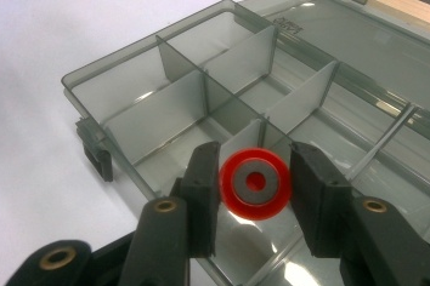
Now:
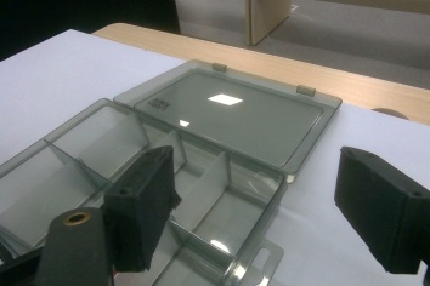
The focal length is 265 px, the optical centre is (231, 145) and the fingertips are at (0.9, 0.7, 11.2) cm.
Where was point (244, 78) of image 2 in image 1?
[388, 17]
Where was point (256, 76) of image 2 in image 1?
[406, 17]
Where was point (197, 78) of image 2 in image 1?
[327, 4]
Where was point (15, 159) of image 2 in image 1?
[122, 52]
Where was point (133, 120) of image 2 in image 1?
[269, 35]
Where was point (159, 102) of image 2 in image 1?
[288, 23]
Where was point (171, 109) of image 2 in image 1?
[307, 35]
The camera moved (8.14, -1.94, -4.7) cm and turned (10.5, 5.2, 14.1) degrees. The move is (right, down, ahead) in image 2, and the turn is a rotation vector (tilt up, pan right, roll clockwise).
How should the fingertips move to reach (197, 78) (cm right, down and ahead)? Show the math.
Same point in image 1: (327, 4)
Lens distortion: small
Corrected for the turn = (327, 4) rotated by (-10.5, -5.2, -14.1) degrees = (267, 49)
Shift in x = 267 - 197 = 70 px
Pixels from centre = 267 - 231 = 36 px
Depth = (focal length · move right - pixels from centre · move ahead) / shift = (265 · 8.14 - 36 · (-4.7)) / 70 = (2157.1 - (-169.2)) / 70 = 2326.3 / 70 = 33.2 cm
Right of the camera = (x - centre x) · depth / focal length = (197 - 231) · 33.2 / 265 = -4.3 cm
Down from the camera = (y - centre y) · depth / focal length = (78 - 145) · 33.2 / 265 = -8.4 cm
Offset = (right, down, depth) - fingertips = (-4.3, -8.4, 33.2) - (0.9, 0.7, 11.2) = (-5.2, -9.1, 22.0) cm
Between the fingers? no
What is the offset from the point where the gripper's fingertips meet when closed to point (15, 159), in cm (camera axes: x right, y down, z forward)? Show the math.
Same point in image 1: (122, 52)
Lens distortion: small
Corrected for the turn = (122, 52) rotated by (-10.5, -5.2, -14.1) degrees = (84, 132)
Shift in x = 84 - 15 = 69 px
Pixels from centre = 84 - 231 = -147 px
Depth = (focal length · move right - pixels from centre · move ahead) / shift = (265 · 8.14 - (-147) · (-4.7)) / 69 = (2157.1 - 690.9) / 69 = 1466.2 / 69 = 21.2 cm
Right of the camera ≈ -17.5 cm
Down from the camera ≈ 1.1 cm
Offset = (right, down, depth) - fingertips = (-17.5, 1.1, 21.2) - (0.9, 0.7, 11.2) = (-18.4, 0.4, 10.0) cm
Between the fingers? no
